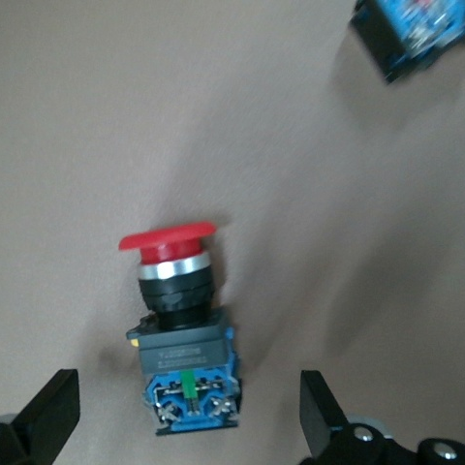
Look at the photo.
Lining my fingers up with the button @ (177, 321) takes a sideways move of 0.004 m to the left.
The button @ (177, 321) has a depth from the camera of 0.144 m.
